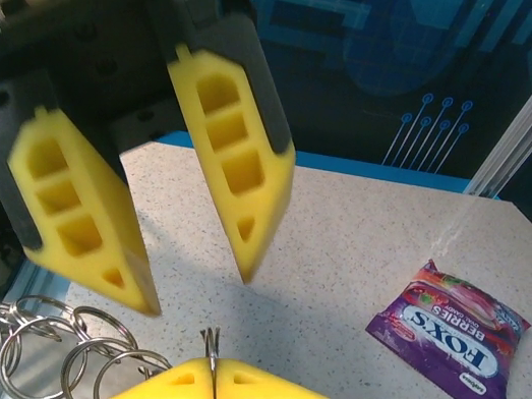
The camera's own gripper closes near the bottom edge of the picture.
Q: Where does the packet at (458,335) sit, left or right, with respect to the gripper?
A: Right.
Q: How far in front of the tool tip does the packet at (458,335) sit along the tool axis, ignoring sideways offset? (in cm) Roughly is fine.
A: Approximately 25 centimetres.
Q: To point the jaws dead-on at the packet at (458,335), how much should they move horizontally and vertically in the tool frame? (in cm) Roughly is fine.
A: Right 25 centimetres, then down 20 centimetres.
